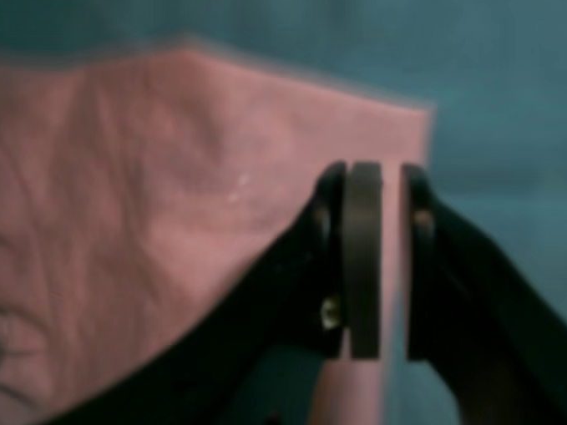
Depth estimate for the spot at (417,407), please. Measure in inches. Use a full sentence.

From where the picture was taken, the spot at (417,407) is about 6.2 inches away.

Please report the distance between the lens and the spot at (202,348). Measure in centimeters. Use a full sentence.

The distance between the lens and the spot at (202,348) is 6.7 centimeters.

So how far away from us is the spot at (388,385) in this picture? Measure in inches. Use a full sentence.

The spot at (388,385) sits 6.4 inches from the camera.

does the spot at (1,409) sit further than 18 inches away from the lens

No.

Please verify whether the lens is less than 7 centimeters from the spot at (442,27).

No.

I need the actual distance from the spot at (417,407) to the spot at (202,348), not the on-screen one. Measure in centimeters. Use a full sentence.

Between the spot at (417,407) and the spot at (202,348), the distance is 12.0 centimeters.

